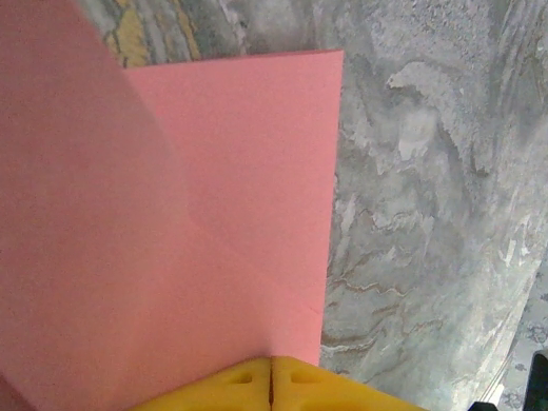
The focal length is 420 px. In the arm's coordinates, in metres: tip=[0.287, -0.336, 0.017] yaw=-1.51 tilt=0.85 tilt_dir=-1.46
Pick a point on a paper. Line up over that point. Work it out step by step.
Paper: pixel (113, 259)
Where the gripper would land: (259, 374)
Gap right in the image: about -0.029 m
Gap up in the image: about 0.043 m
Image right, in the arm's axes = (cos(yaw), sin(yaw)) = (cos(-1.51), sin(-1.51)) = (0.061, -0.998)
Image up, in the arm's axes = (-sin(yaw), cos(yaw)) = (0.998, 0.061)
Move = gap right * image right + gap up * image up = -0.029 * (0.061, -0.998) + 0.043 * (0.998, 0.061) = (0.041, 0.032) m
Target = tip + move = (0.287, -0.336) + (0.041, 0.032) = (0.328, -0.304) m
Distance to move = sqrt(0.041^2 + 0.032^2) = 0.052 m
Lined up already (within 0.02 m)? 0.052 >= 0.02, so no
